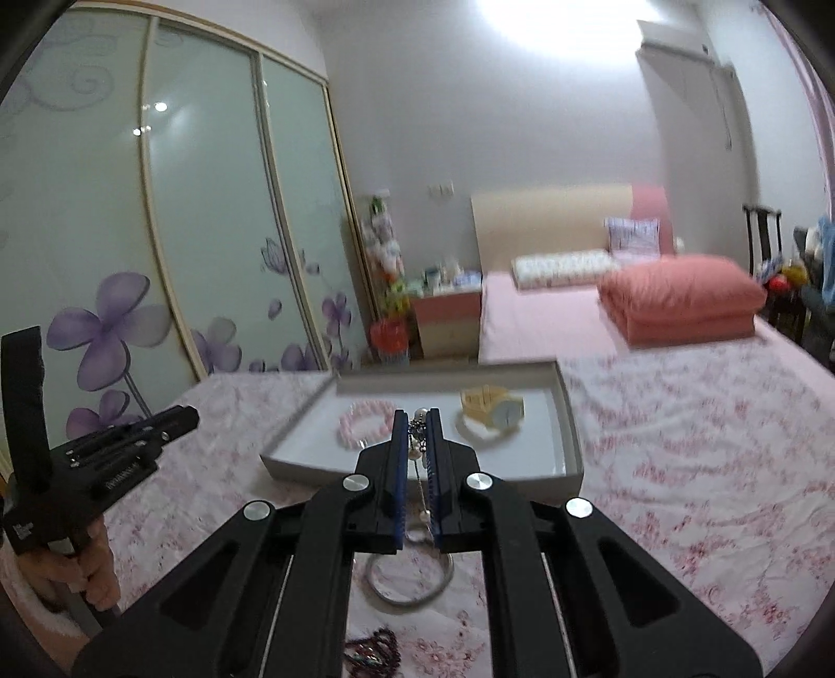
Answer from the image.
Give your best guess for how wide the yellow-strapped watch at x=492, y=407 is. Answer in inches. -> 2.8
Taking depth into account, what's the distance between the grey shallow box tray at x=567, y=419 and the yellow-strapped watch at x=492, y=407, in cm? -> 8.2
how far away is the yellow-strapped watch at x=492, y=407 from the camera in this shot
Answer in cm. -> 32.5
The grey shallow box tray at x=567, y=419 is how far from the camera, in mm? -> 306
